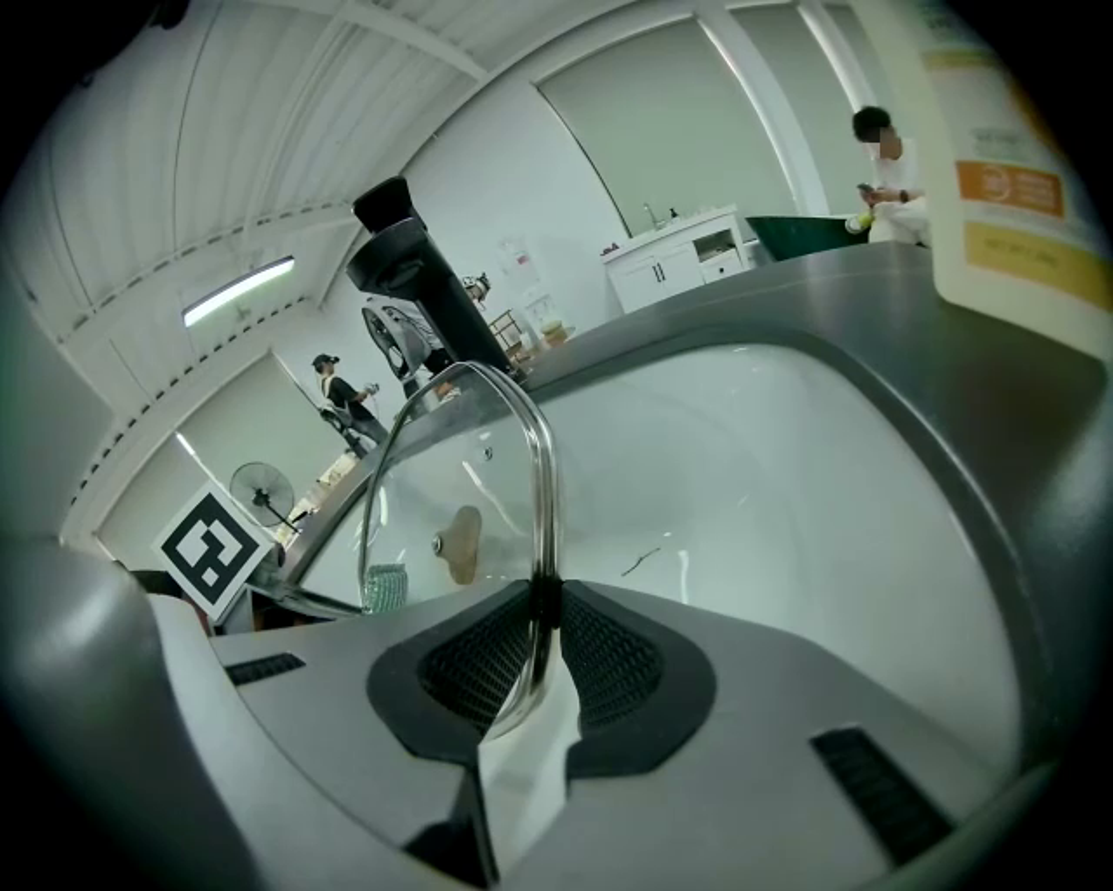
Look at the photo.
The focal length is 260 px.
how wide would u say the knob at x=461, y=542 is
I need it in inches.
~1.5 in
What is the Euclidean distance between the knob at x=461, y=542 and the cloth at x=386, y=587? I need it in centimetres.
~7.7 cm
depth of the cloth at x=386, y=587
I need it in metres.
~0.188 m
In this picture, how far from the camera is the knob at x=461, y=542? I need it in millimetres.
~219 mm
